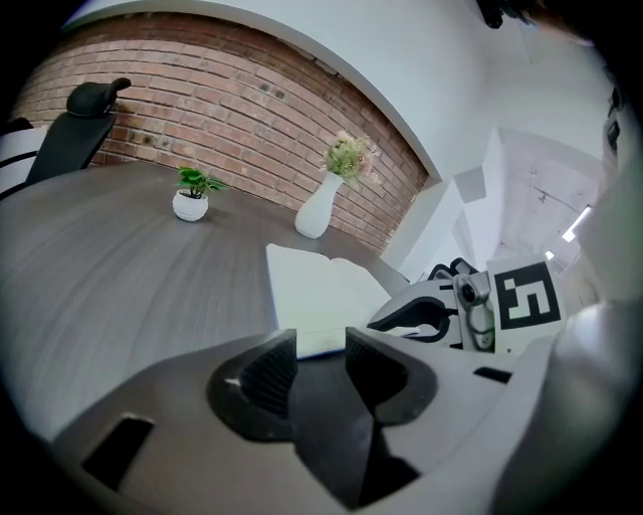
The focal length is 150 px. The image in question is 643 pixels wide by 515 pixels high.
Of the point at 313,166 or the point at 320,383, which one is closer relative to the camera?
the point at 320,383

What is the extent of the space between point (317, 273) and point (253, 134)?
2.062 feet

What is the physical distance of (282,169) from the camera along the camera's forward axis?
2.002 ft

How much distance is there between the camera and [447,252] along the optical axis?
176.8 centimetres

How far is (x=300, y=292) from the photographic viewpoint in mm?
208

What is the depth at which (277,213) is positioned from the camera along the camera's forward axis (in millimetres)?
538

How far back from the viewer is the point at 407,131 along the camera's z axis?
599mm

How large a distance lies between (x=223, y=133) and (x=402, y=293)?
0.771 m

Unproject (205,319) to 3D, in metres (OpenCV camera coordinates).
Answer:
(-0.104, 0.056, 0.110)

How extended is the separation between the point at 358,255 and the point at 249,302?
0.473 metres

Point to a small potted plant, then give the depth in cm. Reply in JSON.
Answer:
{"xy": [192, 196], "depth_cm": 20.3}

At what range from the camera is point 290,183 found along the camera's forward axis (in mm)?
656

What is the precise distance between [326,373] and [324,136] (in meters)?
0.813

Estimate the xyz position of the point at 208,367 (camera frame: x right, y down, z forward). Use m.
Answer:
(-0.053, 0.052, 0.052)

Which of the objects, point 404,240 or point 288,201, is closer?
point 288,201

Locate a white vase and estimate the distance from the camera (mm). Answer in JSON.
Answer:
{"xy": [319, 210], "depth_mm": 440}

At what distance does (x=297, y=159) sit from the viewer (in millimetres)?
610

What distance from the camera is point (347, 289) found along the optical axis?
0.278 meters

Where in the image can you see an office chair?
[85,112]

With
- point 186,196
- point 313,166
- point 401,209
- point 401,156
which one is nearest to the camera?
point 186,196
